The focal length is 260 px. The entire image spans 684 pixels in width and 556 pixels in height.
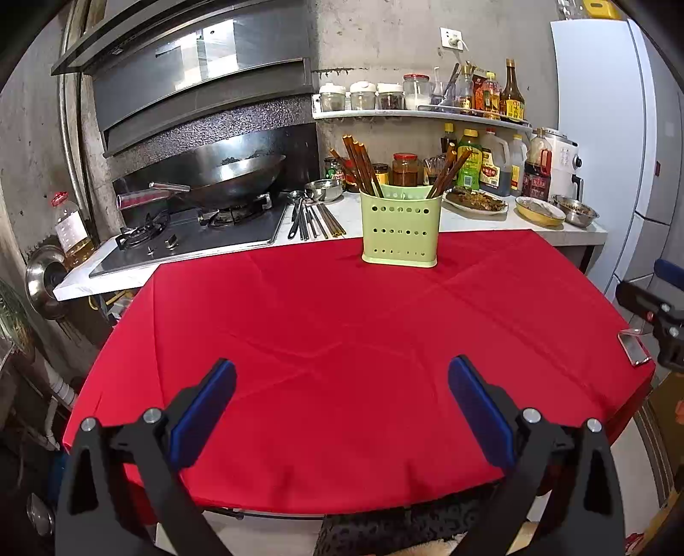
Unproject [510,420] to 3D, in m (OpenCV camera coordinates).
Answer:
(0.055, 0.043, 0.064)

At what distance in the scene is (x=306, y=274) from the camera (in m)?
0.47

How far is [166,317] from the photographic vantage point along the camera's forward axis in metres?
0.40

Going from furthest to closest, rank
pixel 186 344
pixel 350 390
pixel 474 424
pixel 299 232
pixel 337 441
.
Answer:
pixel 299 232 → pixel 186 344 → pixel 350 390 → pixel 337 441 → pixel 474 424

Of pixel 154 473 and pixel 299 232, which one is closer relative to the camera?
pixel 154 473

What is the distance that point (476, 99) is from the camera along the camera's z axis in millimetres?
660

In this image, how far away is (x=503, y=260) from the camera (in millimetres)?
469

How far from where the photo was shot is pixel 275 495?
187 mm

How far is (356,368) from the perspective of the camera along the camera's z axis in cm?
30.7

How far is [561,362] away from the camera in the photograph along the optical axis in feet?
0.86

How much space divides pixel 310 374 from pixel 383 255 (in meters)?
0.27

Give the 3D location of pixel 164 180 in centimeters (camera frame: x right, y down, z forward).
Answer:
(-71.6, -43.8, 82.9)

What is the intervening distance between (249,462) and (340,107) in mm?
886

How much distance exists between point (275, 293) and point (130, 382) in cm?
29.1

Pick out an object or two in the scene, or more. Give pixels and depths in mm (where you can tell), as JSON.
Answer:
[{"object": "red tablecloth", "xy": [342, 324], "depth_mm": 368}, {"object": "wok", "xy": [231, 175]}, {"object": "pale green perforated utensil holder", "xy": [399, 228], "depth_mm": 437}]

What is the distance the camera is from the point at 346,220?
2.244ft

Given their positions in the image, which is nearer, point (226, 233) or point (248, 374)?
point (248, 374)

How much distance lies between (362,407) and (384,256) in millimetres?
291
